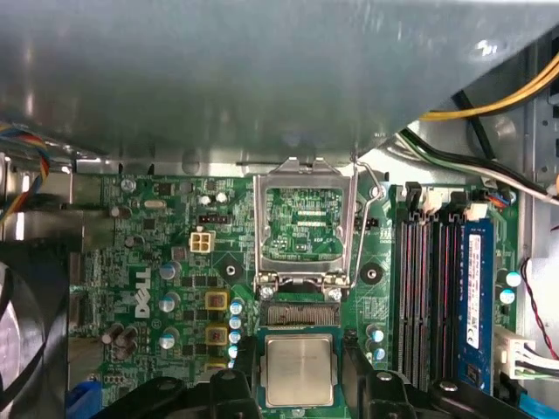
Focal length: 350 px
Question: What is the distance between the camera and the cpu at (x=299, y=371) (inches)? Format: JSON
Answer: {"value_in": 5.9}

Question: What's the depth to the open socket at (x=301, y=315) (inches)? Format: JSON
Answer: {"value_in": 6.9}

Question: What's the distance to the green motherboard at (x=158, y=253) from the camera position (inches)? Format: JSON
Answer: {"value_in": 7.3}

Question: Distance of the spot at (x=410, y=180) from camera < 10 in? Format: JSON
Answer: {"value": true}

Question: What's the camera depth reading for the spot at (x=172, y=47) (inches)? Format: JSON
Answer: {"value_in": 2.4}

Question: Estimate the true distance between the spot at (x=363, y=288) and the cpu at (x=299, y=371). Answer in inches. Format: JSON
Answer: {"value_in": 2.3}

